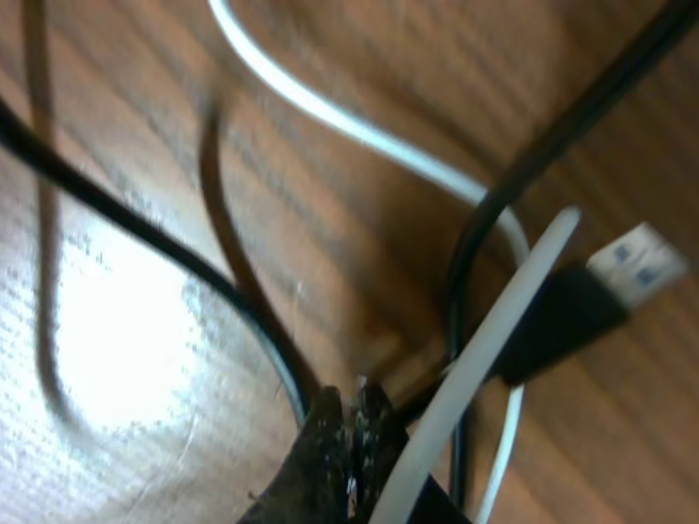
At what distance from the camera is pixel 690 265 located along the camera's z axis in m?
0.116

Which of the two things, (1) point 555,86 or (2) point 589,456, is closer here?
(1) point 555,86

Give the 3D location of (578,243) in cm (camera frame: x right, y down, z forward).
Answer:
(5.5, -0.4, 11.3)

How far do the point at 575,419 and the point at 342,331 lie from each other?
0.067m

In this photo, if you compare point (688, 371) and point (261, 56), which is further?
point (688, 371)

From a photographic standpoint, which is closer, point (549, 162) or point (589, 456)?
point (549, 162)

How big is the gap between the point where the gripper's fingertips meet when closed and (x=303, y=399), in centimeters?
2.6

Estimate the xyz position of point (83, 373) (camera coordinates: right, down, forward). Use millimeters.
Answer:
(-67, 28, 117)

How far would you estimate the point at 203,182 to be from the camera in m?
0.107

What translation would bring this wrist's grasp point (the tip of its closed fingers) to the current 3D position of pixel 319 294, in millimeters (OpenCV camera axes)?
(-5, -27, 19)

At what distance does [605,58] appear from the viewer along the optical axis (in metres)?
0.103

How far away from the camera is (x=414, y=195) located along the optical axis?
4.30 inches

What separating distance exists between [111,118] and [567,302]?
10.7cm

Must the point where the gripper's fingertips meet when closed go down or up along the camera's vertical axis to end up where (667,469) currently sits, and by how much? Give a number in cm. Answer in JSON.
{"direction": "down", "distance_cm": 2.2}

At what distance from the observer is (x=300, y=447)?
0.226ft

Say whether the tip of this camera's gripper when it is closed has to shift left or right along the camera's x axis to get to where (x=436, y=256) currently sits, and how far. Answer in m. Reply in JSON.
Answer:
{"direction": "right", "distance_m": 0.023}

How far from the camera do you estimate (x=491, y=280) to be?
11.5 centimetres

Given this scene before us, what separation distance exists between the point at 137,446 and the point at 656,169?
14.5 centimetres

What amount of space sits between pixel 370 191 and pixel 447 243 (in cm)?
2.2

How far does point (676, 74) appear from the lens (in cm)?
10.5

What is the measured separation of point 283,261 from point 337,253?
1.3cm

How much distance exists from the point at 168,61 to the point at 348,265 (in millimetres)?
60

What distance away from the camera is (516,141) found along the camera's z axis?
0.351 ft

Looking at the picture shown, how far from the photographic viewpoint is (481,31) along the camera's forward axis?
0.331ft

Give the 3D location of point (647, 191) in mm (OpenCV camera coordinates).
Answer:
(69, -16, 111)
